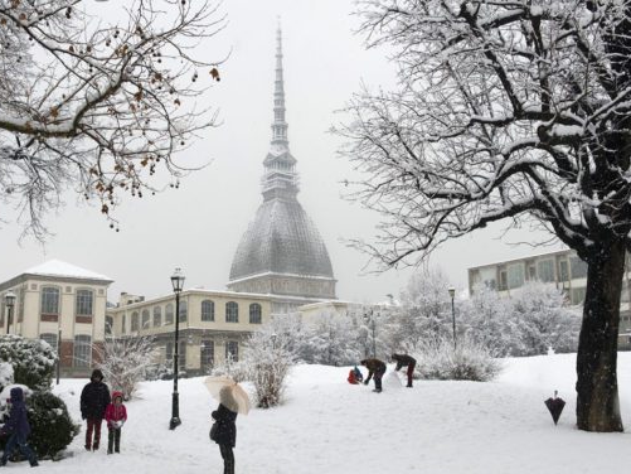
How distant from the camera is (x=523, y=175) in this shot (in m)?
16.0

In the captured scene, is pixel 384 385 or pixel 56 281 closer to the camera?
pixel 384 385

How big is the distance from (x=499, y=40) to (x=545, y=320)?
166 feet

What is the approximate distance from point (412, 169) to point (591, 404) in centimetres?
558

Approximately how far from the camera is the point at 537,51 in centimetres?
1301

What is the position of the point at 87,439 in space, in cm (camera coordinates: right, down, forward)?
(-439, 389, 1433)

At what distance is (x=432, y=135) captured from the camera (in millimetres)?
14615

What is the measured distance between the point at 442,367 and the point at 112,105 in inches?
687

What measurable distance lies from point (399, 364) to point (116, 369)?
402 inches

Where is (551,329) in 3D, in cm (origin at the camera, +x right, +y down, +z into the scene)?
(1916, 753, 6111)

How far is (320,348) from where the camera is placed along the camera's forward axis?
71.5 meters

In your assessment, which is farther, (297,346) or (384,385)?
(297,346)

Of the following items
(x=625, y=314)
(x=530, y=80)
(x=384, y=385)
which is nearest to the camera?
(x=530, y=80)

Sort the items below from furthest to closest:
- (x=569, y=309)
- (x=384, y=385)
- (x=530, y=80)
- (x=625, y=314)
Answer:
(x=625, y=314) > (x=569, y=309) > (x=384, y=385) > (x=530, y=80)

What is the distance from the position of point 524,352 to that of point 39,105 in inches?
2146

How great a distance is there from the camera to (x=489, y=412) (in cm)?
1705

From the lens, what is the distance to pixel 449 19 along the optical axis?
12.7m

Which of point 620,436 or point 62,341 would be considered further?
point 62,341

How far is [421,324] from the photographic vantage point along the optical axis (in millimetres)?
61013

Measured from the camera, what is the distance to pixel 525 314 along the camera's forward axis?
61.8 meters

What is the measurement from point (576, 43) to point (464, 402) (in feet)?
29.8

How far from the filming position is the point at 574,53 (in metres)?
13.4

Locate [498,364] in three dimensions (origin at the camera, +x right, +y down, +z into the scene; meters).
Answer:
(6.14, 4.30, 25.25)
